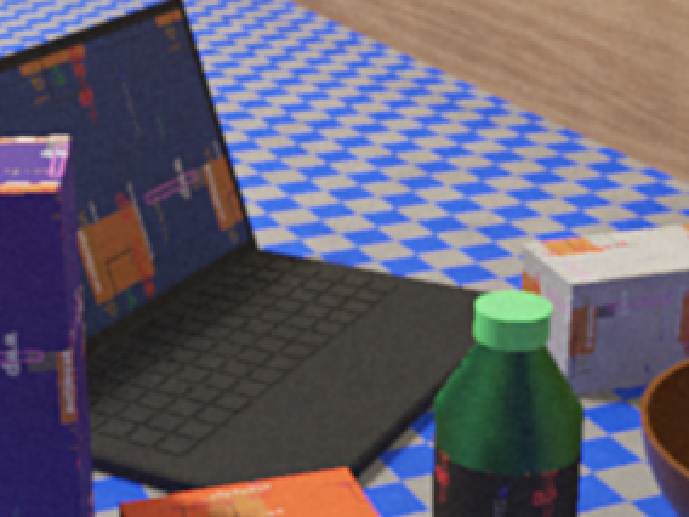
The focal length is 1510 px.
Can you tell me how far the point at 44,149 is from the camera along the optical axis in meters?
0.629

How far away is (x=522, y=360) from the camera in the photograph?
0.613 metres

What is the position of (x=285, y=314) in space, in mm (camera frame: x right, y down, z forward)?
(-37, 35, 951)

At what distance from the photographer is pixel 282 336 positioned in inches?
36.21

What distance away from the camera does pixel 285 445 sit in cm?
79.3

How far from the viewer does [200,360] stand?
0.887 metres

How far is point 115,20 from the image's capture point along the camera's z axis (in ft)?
3.144

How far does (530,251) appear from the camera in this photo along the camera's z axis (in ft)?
2.949

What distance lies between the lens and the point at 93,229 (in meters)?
0.913

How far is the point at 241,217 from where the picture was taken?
104.9 centimetres
